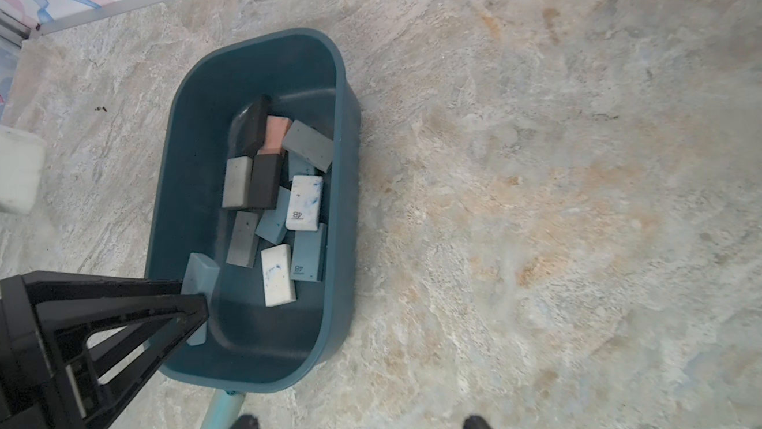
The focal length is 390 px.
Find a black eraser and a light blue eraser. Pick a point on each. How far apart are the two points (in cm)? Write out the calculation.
Black eraser: pixel (267, 162), depth ≈ 33.5 cm
Light blue eraser: pixel (270, 227), depth ≈ 32.9 cm
Difference in the image plane ≈ 5.2 cm
Depth difference = 33.5 - 32.9 = 0.6 cm
Straight-line distance = √(difference in the image plane² + depth difference²) = √(5.2² + 0.6²) = 5.2 cm
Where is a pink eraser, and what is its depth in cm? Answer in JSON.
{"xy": [278, 123], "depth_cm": 35.1}
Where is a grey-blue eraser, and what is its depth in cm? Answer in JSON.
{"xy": [309, 243], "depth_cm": 31.3}
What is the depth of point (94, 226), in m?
0.439
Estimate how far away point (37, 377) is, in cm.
15.4
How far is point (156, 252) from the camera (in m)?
0.306
